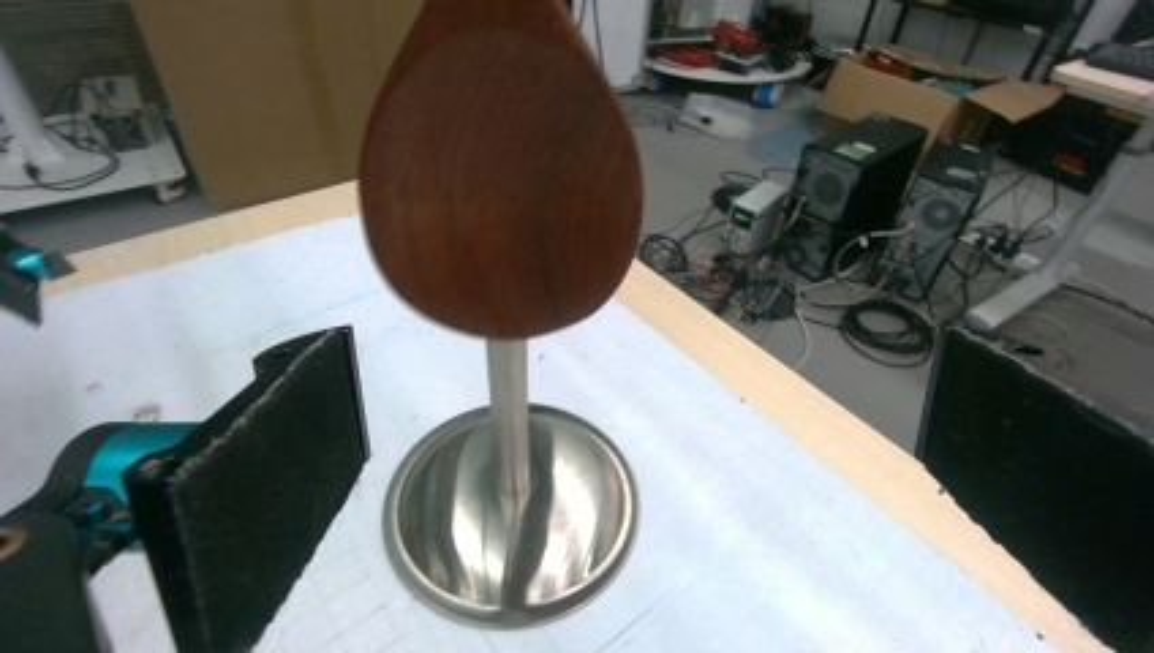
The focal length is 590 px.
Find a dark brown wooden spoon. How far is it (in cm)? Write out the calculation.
Position in the image: (502, 170)
Edge pixels: (360, 170), (638, 170)
Apparent size = 638 - 360 = 278 px
Real size ~ 7.0 cm
Distance = focal length * real size / apparent size = 590 * 7.0 / 278 = 14.9 cm
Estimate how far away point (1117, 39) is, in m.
2.254
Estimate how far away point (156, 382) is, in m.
0.407
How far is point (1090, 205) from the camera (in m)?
1.469
